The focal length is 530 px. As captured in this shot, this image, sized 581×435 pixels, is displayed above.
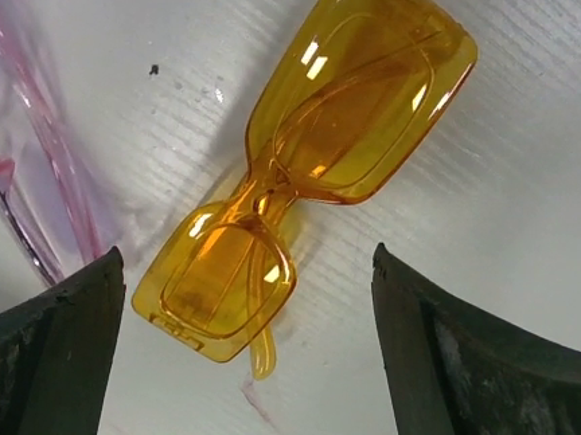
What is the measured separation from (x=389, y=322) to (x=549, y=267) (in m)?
0.080

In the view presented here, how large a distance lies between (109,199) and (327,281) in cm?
8.7

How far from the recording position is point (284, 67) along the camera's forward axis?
0.151 metres

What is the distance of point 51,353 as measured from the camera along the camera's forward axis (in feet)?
0.325

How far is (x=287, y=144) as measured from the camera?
15.6 cm

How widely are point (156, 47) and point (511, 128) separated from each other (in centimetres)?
11.4

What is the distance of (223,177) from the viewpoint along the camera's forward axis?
7.25 inches

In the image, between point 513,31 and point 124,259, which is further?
point 124,259

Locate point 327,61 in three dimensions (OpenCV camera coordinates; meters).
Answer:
(0.010, -0.044, 0.146)

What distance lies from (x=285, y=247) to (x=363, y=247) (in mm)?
31

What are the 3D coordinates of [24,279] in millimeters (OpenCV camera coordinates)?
(-113, 27, 220)

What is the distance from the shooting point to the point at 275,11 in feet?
0.513

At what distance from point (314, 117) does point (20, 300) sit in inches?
6.25

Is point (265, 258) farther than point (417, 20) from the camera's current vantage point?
Yes

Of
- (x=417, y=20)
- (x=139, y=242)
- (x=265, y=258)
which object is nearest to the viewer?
(x=417, y=20)

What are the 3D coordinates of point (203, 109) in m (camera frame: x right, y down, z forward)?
(-0.029, -0.036, 0.174)

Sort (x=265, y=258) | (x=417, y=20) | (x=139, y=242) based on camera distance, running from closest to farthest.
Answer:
(x=417, y=20) → (x=265, y=258) → (x=139, y=242)

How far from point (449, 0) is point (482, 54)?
0.72 inches

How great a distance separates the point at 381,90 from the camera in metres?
0.146

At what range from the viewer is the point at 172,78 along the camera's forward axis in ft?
0.560

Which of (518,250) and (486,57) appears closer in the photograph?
(486,57)

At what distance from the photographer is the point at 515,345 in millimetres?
86

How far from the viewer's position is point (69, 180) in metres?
0.194
